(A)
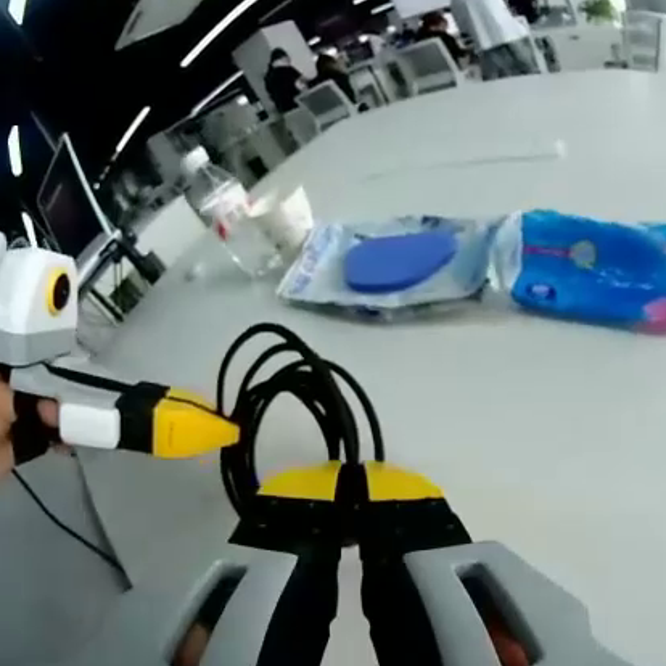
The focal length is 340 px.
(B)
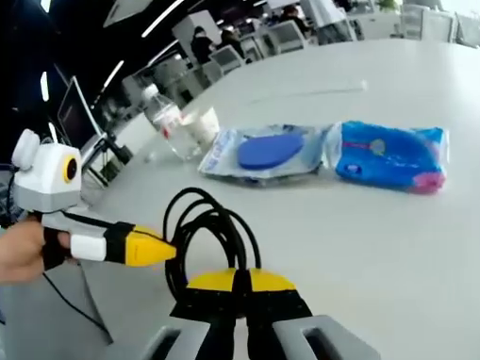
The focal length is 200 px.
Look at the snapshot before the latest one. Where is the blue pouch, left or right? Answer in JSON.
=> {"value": "right"}
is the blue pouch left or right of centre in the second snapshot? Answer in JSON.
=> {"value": "right"}
